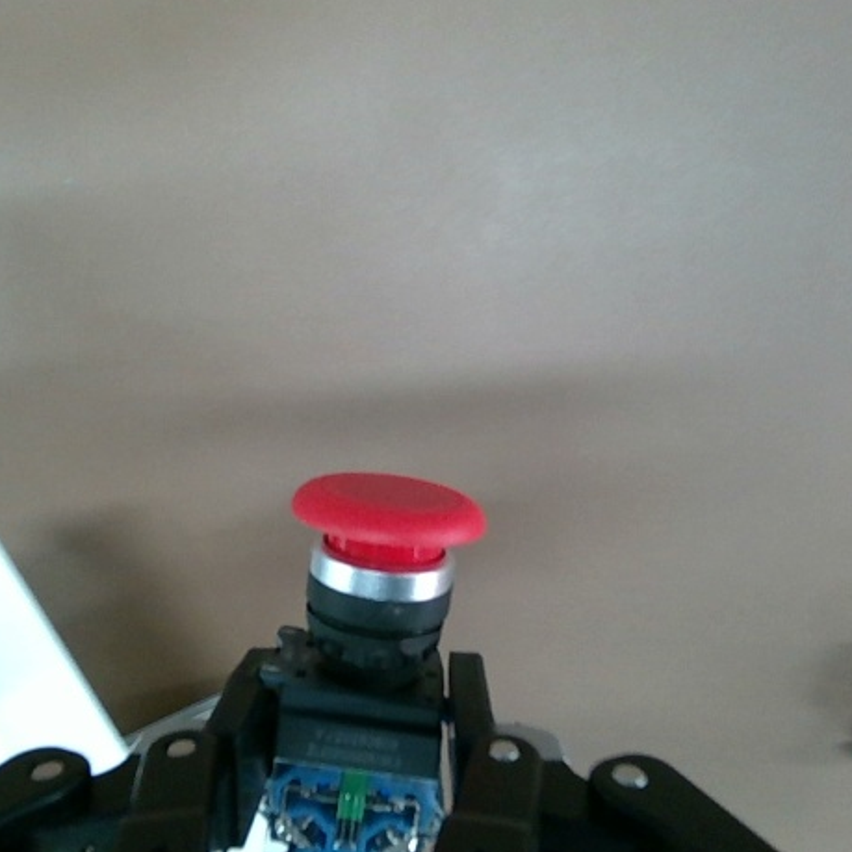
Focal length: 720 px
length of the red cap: 39 millimetres
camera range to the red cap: 143 millimetres
